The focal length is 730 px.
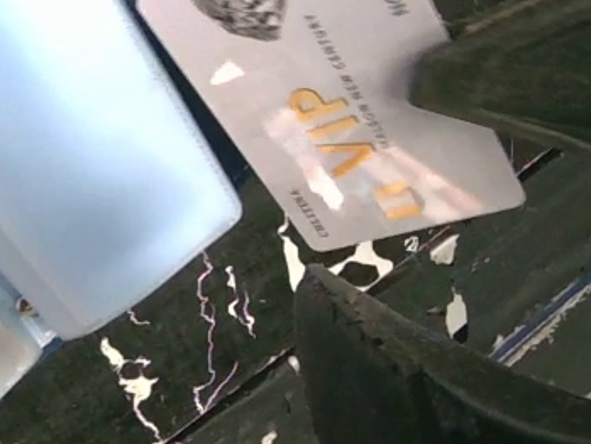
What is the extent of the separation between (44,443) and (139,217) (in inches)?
3.08

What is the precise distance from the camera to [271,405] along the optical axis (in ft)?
0.84

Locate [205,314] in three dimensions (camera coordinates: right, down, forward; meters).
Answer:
(-0.028, 0.028, 0.226)

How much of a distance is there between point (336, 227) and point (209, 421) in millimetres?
88

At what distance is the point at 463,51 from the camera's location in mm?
147

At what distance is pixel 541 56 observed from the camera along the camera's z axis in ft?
0.48

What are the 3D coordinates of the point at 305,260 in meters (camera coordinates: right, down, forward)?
(0.002, 0.012, 0.244)

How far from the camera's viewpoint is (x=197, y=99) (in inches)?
7.87

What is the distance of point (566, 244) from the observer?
32.7 centimetres

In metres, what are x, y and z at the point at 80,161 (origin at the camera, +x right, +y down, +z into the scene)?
(-0.050, -0.014, 0.164)

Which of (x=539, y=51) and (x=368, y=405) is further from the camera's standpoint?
(x=539, y=51)

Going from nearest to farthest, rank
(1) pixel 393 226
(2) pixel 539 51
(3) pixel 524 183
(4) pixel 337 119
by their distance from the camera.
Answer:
1. (2) pixel 539 51
2. (4) pixel 337 119
3. (1) pixel 393 226
4. (3) pixel 524 183

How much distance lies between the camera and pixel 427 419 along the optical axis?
0.09 metres

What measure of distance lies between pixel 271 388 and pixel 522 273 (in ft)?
0.39

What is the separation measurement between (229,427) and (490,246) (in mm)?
123

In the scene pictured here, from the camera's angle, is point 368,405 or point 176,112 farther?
point 176,112

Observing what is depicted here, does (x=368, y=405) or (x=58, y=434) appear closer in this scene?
(x=368, y=405)

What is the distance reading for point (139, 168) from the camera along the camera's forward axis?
0.564 feet

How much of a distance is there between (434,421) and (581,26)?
0.280 ft

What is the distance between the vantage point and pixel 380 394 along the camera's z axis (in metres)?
0.10

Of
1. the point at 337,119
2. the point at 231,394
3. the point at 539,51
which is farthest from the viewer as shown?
the point at 231,394

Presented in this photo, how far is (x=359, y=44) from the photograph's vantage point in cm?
15.5

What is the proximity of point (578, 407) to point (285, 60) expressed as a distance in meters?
0.10
